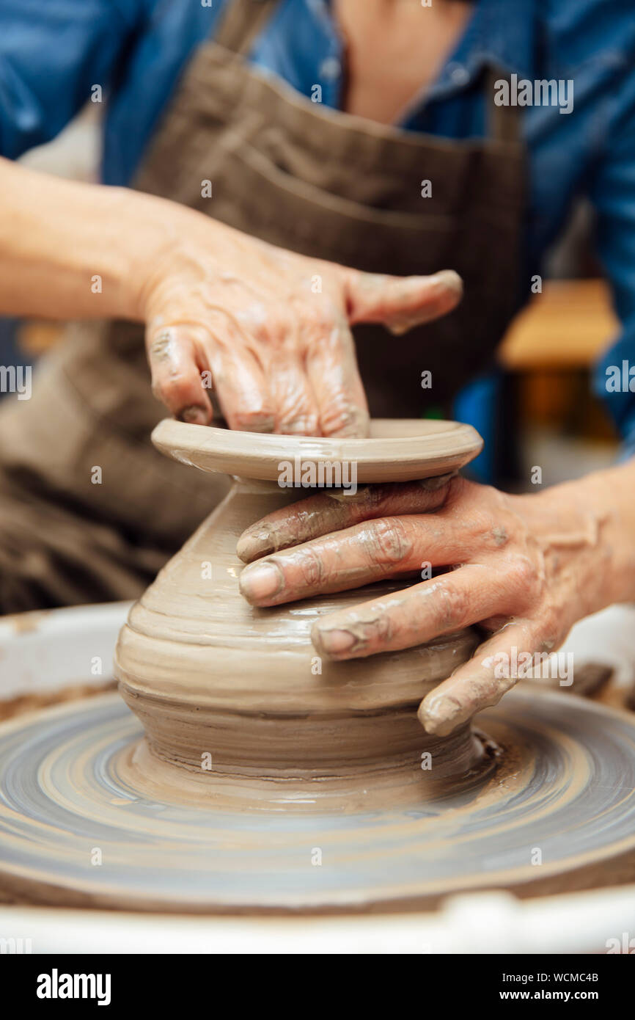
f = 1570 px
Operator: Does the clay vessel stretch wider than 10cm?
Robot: Yes
